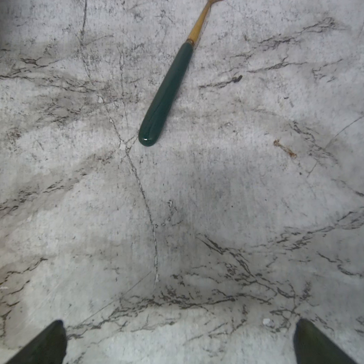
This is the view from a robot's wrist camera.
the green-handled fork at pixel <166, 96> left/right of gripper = Left.
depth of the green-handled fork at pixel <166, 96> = 17.6 centimeters.
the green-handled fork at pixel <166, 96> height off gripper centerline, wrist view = 7.5 centimeters up.
